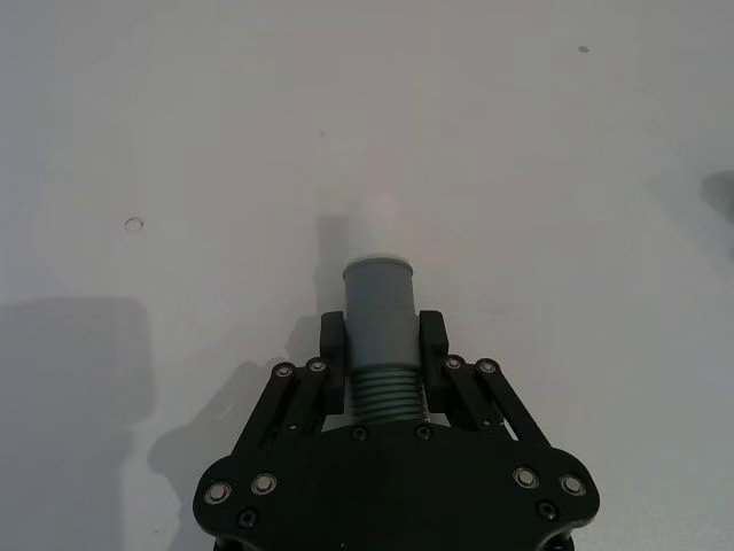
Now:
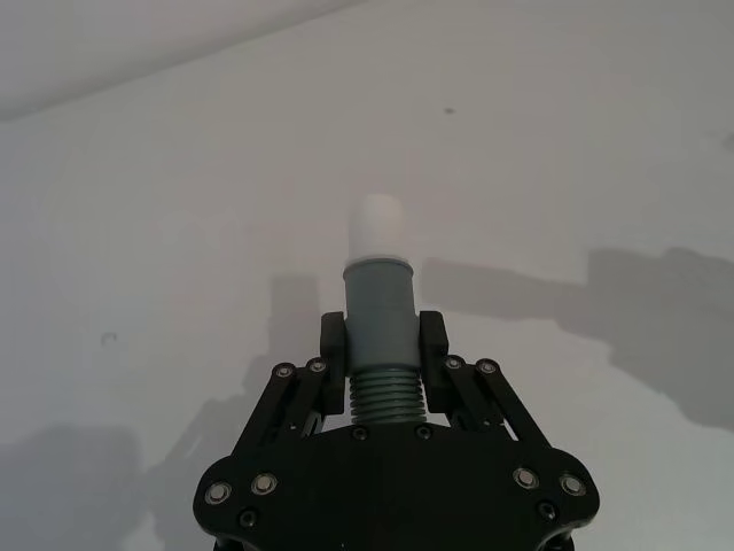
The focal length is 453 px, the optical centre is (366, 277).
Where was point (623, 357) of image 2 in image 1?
out of view
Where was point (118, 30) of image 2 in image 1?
out of view
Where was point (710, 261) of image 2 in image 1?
out of view
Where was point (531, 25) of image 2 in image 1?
out of view
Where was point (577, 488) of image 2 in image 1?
on the gripper
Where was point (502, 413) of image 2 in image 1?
on the gripper
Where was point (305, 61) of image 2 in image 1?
out of view
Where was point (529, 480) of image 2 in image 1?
on the gripper
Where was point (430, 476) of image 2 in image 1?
on the gripper
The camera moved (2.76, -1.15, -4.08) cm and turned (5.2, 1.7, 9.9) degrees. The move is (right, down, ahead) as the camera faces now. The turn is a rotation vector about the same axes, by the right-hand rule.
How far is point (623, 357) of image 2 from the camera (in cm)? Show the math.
In image 1: out of view, so can't triangulate
Estimated depth ~ 21.0 cm
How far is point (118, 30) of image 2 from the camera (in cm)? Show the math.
In image 1: out of view, so can't triangulate
Estimated depth ~ 29.8 cm
